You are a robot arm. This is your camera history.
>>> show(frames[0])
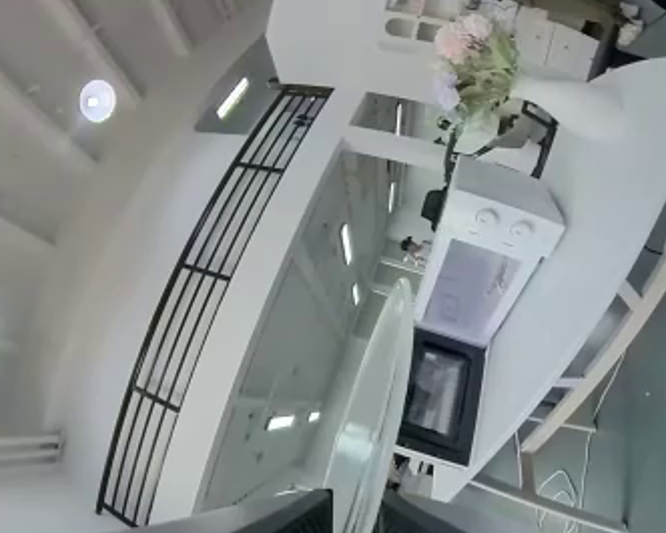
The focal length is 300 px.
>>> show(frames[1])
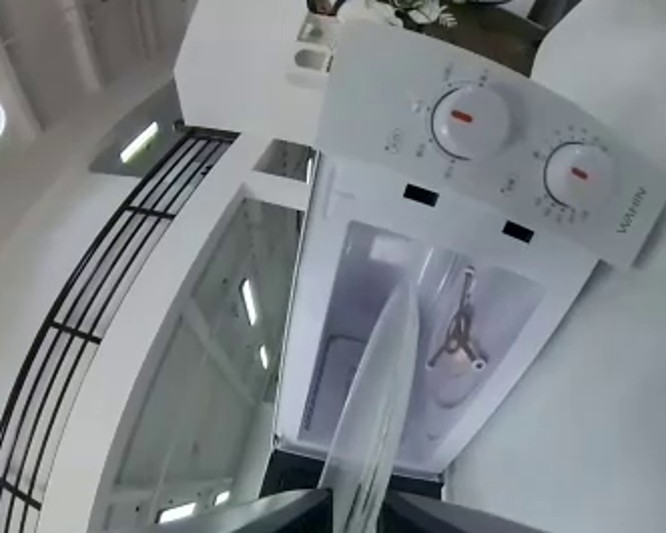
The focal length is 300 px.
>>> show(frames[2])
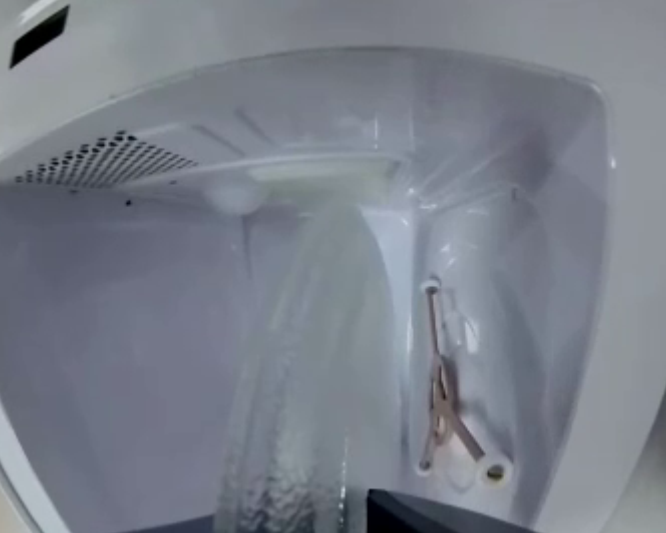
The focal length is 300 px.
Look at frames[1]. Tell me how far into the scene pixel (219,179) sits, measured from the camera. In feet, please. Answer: Looks like 10.9 feet.
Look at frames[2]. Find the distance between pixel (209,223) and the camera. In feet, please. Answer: Somewhere near 0.8 feet.
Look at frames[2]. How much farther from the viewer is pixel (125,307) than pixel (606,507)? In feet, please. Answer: 0.3 feet.
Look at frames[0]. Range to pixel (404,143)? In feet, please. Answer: Roughly 12.0 feet.
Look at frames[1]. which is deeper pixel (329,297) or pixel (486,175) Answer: The more distant is pixel (329,297).
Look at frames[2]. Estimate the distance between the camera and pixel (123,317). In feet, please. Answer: About 0.5 feet from the camera.
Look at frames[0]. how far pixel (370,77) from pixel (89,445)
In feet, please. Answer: It's about 17.6 feet.
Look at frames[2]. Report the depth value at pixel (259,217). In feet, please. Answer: It's roughly 1.1 feet from the lens.
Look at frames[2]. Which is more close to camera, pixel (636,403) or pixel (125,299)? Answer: Pixel (636,403) is nearer.
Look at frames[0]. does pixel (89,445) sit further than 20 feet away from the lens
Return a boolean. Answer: False
